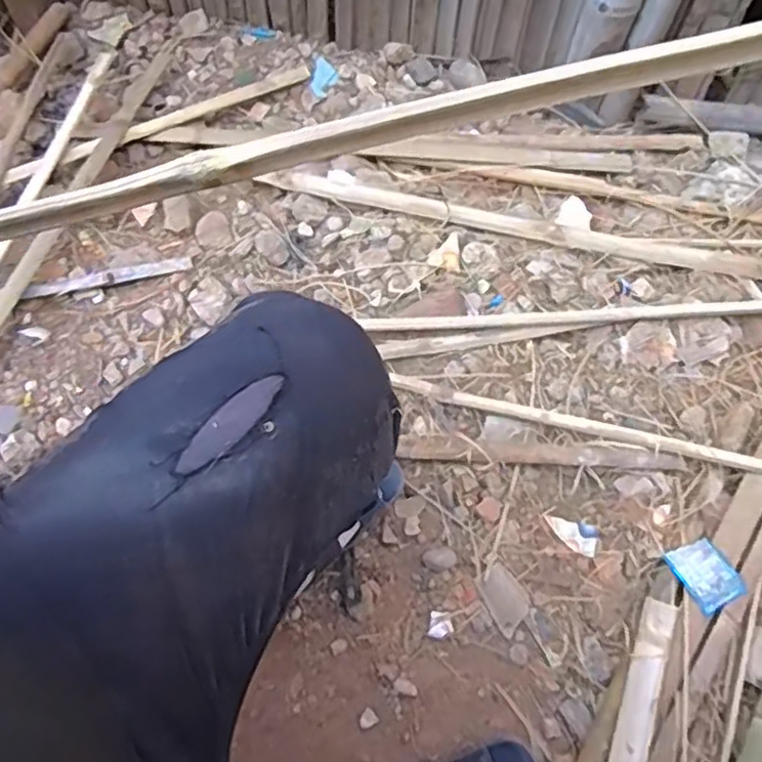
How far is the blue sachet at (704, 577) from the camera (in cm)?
78.4
